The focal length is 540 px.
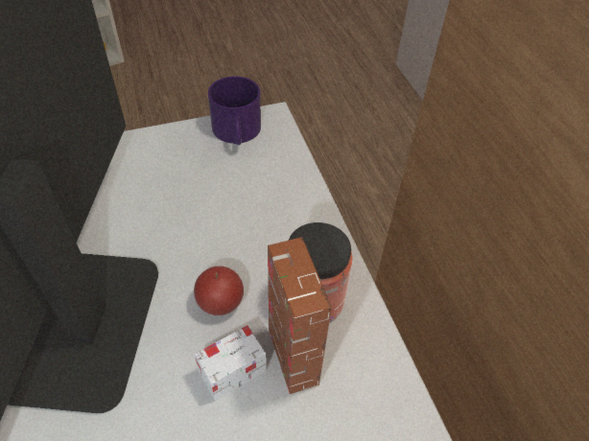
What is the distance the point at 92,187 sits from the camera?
0.710 metres

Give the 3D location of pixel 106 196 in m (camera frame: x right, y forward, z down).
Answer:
(-0.298, 0.858, -0.039)

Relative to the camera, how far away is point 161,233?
2.671 feet

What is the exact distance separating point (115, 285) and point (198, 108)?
71.22 inches

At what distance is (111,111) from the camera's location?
75.3 cm

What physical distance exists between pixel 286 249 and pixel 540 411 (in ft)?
2.316

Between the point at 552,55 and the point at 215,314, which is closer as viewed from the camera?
the point at 215,314

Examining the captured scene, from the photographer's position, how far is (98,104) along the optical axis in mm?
706

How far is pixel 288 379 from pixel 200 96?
2049 mm

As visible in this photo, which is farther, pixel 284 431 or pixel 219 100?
pixel 219 100

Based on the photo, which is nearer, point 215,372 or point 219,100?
point 215,372

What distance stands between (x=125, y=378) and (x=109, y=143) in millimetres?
319

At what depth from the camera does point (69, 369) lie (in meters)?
0.665

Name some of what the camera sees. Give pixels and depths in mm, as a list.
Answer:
- monitor (28, 227): 506 mm
- box (296, 313): 518 mm
- mug (235, 117): 884 mm

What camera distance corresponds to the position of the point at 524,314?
3.197ft

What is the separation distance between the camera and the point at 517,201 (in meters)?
0.919

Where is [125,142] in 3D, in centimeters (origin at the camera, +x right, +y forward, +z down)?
(-29.3, 93.7, -13.5)

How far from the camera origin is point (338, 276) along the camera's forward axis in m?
0.647
